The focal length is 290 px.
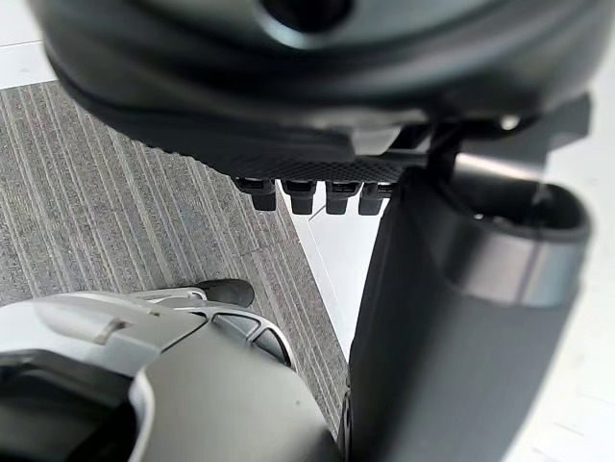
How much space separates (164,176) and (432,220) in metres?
0.651

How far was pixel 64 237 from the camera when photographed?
1.699 feet

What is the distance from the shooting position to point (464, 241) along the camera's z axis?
0.043 metres

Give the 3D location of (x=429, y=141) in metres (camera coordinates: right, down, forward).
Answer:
(0.021, -0.020, 0.056)

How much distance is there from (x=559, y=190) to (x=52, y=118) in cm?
77.7

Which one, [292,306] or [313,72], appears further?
[292,306]

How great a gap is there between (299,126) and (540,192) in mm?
44

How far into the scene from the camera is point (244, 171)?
0.262 feet

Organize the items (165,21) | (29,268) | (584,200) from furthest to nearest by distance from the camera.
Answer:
(29,268)
(584,200)
(165,21)

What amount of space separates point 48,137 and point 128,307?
0.690m

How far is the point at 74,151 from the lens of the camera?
543 millimetres

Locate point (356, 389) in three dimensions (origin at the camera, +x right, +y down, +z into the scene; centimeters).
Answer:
(0.8, 3.2, 6.4)

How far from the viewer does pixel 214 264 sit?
59.3 cm

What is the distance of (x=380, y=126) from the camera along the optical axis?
0.053m

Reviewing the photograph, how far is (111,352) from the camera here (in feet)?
0.190

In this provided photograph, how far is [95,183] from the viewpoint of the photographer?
546 mm

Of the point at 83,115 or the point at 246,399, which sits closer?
the point at 246,399

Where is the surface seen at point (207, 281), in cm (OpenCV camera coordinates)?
(-23.0, 7.2, 57.8)

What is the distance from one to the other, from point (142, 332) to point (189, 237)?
0.567 meters

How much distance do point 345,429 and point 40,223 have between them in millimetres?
678

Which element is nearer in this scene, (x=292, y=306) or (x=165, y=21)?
(x=165, y=21)

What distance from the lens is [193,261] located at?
1.906 feet

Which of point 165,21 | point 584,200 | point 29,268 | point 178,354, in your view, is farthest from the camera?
point 29,268
